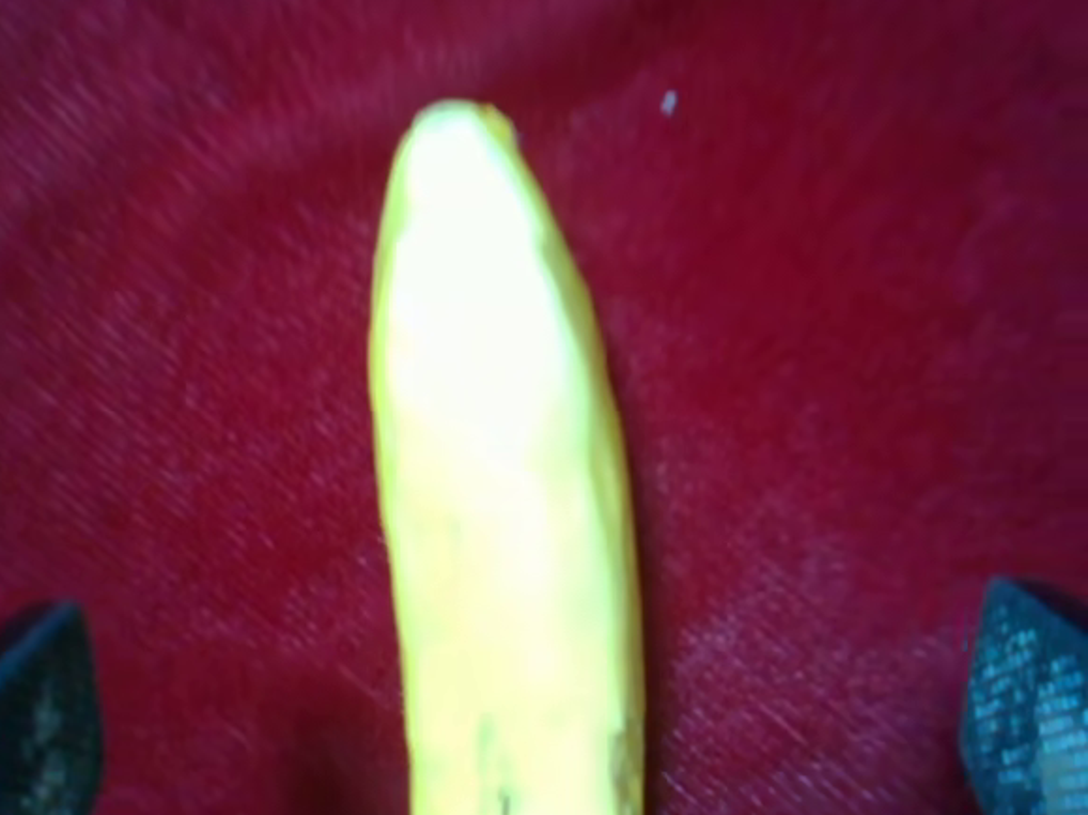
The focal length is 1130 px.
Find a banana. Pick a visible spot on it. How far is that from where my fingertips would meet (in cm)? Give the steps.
Where the fingertips would meet: pixel (528, 678), depth ≈ 12.0 cm
Banana: pixel (500, 474), depth ≈ 14.2 cm
Forward = object depth - fingertip depth = 14.2 - 12.0 = 2.2 cm
Right of the fingertips ≈ -0.3 cm
Down from the fingertips ≈ -2.0 cm
Total distance = √(forward² + right² + down²) = √(2.2² + (-0.3)² + (-2.0)²) = 3.0 cm
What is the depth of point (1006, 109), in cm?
16.5
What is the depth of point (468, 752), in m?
0.143
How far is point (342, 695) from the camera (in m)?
0.179
